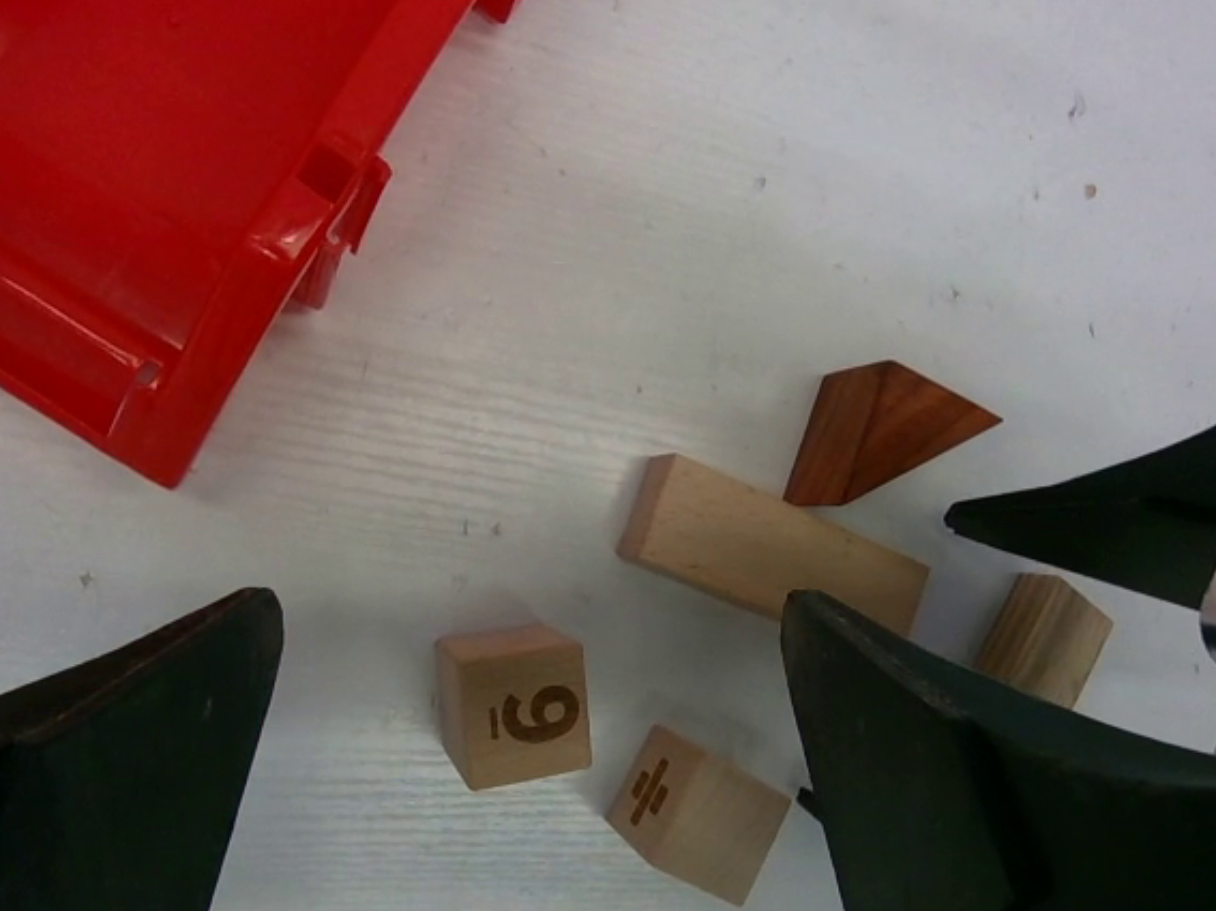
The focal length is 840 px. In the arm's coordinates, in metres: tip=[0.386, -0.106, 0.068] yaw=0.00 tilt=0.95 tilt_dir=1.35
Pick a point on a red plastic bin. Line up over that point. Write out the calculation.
Red plastic bin: at (127, 181)
Spot straight below the gripper: (457, 625)
Gap right in the image ~ -0.077 m
Gap up in the image ~ 0.101 m
Image right, in the arm's axes = (cos(yaw), sin(yaw)) = (cos(0.00), sin(0.00)) = (1.000, 0.000)
Image up, in the arm's axes = (-sin(yaw), cos(yaw)) = (0.000, 1.000)
Move = gap right * image right + gap up * image up = -0.077 * (1.000, 0.000) + 0.101 * (0.000, 1.000) = (-0.077, 0.101) m
Target = tip + move = (0.386, -0.106) + (-0.077, 0.101) = (0.309, -0.005) m
Length of the move = sqrt((-0.077)**2 + 0.101**2) = 0.127 m
Lined up already (within 0.02 m)? 0.127 >= 0.02, so no
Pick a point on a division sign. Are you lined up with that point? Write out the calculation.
Division sign: at (698, 815)
Spot straight below the gripper: (457, 625)
Gap right in the image ~ 0.056 m
Gap up in the image ~ -0.046 m
Image right, in the arm's axes = (cos(yaw), sin(yaw)) = (cos(0.00), sin(0.00)) = (1.000, 0.000)
Image up, in the arm's axes = (-sin(yaw), cos(yaw)) = (0.000, 1.000)
Move = gap right * image right + gap up * image up = 0.056 * (1.000, 0.000) + (-0.046) * (0.000, 1.000) = (0.056, -0.046) m
Target = tip + move = (0.386, -0.106) + (0.056, -0.046) = (0.442, -0.152) m
Length of the move = sqrt(0.056**2 + (-0.046)**2) = 0.072 m
Lined up (within 0.02 m)? 0.072 >= 0.02, so no
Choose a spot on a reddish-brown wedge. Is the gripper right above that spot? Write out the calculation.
Reddish-brown wedge: at (880, 429)
Spot straight below the gripper: (457, 625)
Gap right in the image ~ 0.107 m
Gap up in the image ~ 0.051 m
Image right, in the arm's axes = (cos(yaw), sin(yaw)) = (cos(0.00), sin(0.00)) = (1.000, 0.000)
Image up, in the arm's axes = (-sin(yaw), cos(yaw)) = (0.000, 1.000)
Move = gap right * image right + gap up * image up = 0.107 * (1.000, 0.000) + 0.051 * (0.000, 1.000) = (0.107, 0.051) m
Target = tip + move = (0.386, -0.106) + (0.107, 0.051) = (0.493, -0.055) m
Length of the move = sqrt(0.107**2 + 0.051**2) = 0.119 m
Lined up (within 0.02 m)? 0.119 >= 0.02, so no
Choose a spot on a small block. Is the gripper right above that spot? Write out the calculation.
Small block: at (1041, 639)
Spot straight below the gripper: (457, 625)
Gap right in the image ~ 0.182 m
Gap up in the image ~ -0.008 m
Image right, in the arm's axes = (cos(yaw), sin(yaw)) = (cos(0.00), sin(0.00)) = (1.000, 0.000)
Image up, in the arm's axes = (-sin(yaw), cos(yaw)) = (0.000, 1.000)
Move = gap right * image right + gap up * image up = 0.182 * (1.000, 0.000) + (-0.008) * (0.000, 1.000) = (0.182, -0.008) m
Target = tip + move = (0.386, -0.106) + (0.182, -0.008) = (0.568, -0.114) m
Length of the move = sqrt(0.182**2 + (-0.008)**2) = 0.182 m
Lined up (within 0.02 m)? 0.182 >= 0.02, so no
